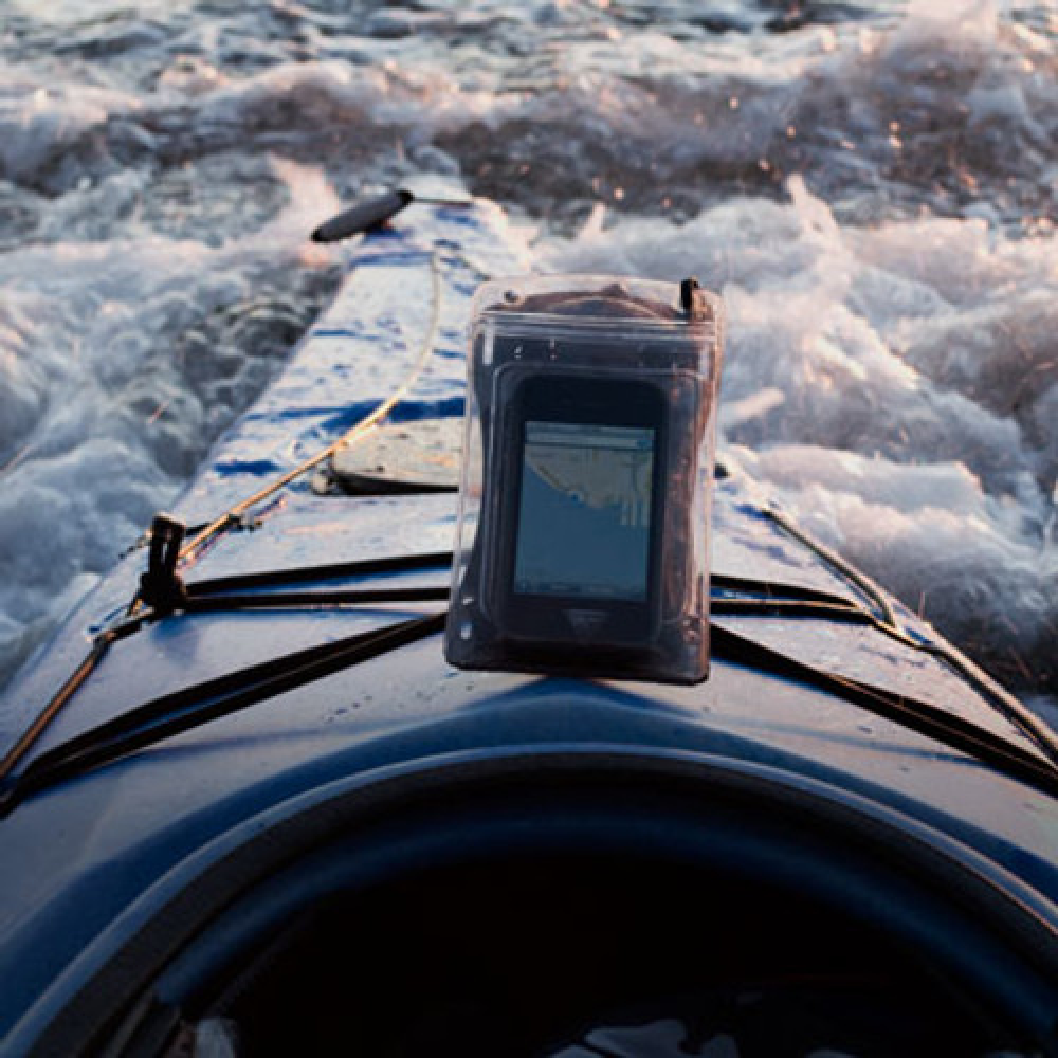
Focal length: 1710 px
bigger object the plastic deck clip at (163, 566) | the black phone bezel: The black phone bezel
bigger object the waterproof phone case at (589, 479) | the black rubber handle: The waterproof phone case
the black rubber handle depth (from camera): 1863 mm
the black phone bezel width (real): 70 mm
gripper opening for the black rubber handle: 30 mm
the phone screen display grasp width: 55 mm
